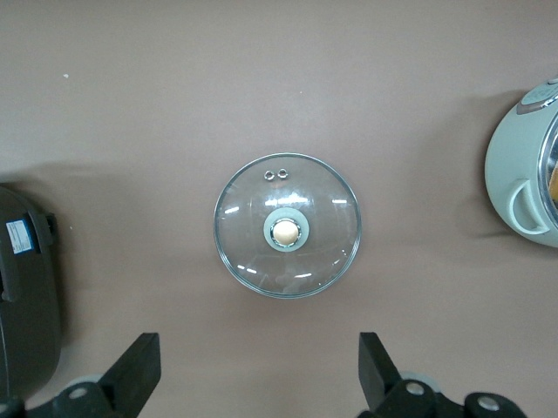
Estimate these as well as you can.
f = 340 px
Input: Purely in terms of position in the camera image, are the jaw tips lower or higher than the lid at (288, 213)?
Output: Lower.
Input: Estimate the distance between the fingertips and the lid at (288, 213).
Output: Around 36 cm.
